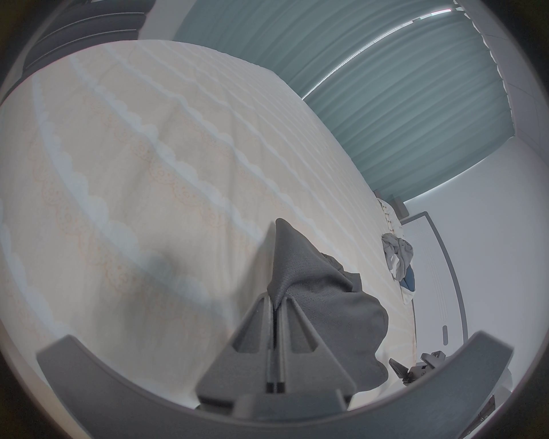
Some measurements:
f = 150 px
1. What's the depth of the spot at column 332, row 223 in this frame, in centimetres? No need to be exact. Reply in plain English.
I'd say 28 cm.
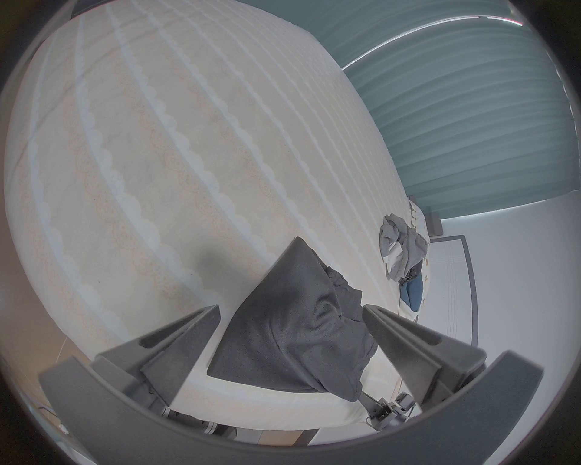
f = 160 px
2. What's the depth of the spot at column 373, row 209 in this frame, in centimetres? No need to be exact. Reply in plain English.
I'd say 45 cm.
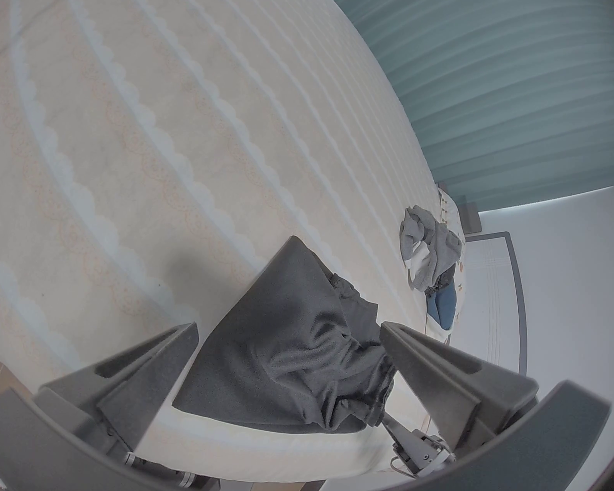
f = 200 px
3. What's the depth of the spot at column 298, row 274 in this frame, in centimetres? No need to be exact. Reply in plain English.
I'd say 20 cm.
